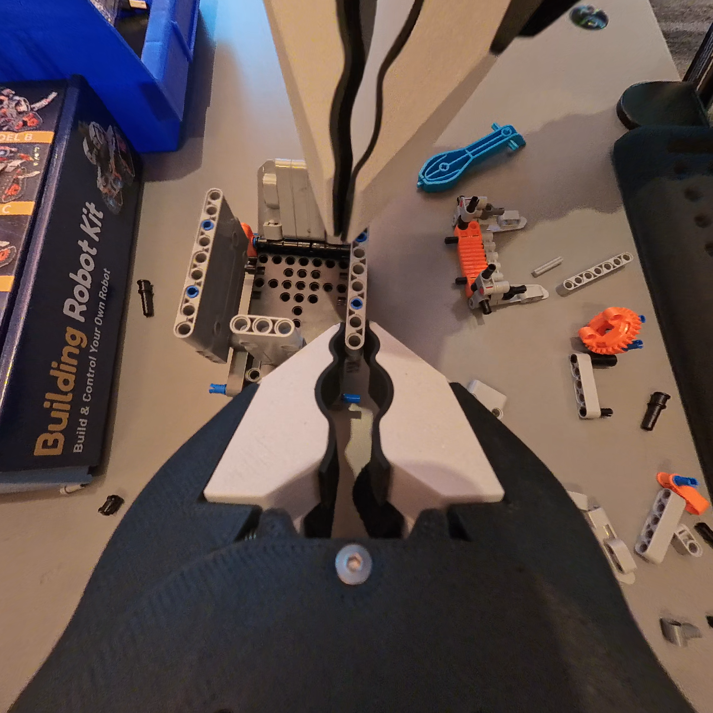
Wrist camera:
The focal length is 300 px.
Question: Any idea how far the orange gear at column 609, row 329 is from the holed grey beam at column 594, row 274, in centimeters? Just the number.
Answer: 4.2

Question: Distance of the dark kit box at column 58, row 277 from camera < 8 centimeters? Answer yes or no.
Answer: no

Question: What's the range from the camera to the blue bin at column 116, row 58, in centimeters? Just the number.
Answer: 16.9

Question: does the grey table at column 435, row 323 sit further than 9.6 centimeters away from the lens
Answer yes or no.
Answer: yes

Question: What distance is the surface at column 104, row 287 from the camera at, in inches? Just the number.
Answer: 7.1

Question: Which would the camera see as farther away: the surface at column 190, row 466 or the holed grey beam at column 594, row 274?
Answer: holed grey beam at column 594, row 274

